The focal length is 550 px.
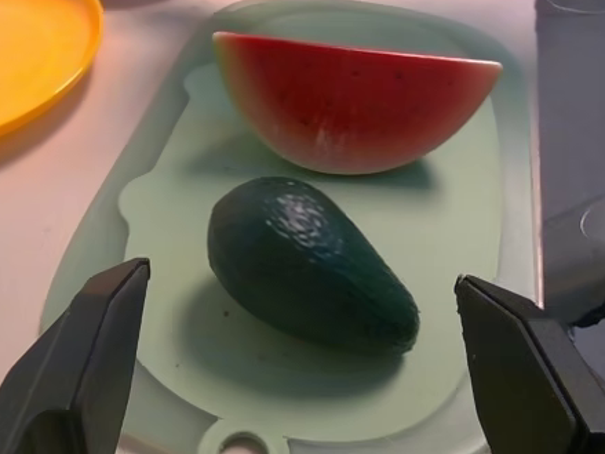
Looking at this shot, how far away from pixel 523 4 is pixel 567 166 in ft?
3.858

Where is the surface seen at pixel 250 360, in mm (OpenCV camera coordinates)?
(-20, 51, 204)

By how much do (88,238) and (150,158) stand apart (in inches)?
2.23

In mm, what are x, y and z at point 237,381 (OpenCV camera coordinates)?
(-24, 58, 198)

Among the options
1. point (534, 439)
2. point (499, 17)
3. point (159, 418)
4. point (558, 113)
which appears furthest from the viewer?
point (558, 113)

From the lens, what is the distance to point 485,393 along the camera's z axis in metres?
0.110

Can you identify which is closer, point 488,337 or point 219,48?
point 488,337

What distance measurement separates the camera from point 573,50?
1755mm

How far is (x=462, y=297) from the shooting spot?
12.4 cm

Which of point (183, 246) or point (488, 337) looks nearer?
point (488, 337)

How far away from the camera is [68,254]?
23.7 cm

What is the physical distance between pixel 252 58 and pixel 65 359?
0.177 m

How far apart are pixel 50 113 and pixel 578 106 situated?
1594mm

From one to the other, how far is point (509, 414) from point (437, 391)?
0.105m

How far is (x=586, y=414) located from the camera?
0.265ft

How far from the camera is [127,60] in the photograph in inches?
13.08

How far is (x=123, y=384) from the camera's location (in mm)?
100

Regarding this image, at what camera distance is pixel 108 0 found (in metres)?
0.376

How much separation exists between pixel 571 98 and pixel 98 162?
5.306 feet

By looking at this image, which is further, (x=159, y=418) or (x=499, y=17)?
(x=499, y=17)

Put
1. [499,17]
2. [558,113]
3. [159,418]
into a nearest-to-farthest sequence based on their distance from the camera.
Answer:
1. [159,418]
2. [499,17]
3. [558,113]

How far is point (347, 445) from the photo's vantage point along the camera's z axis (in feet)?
0.611

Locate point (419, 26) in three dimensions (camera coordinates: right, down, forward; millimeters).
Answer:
(74, -127, 362)
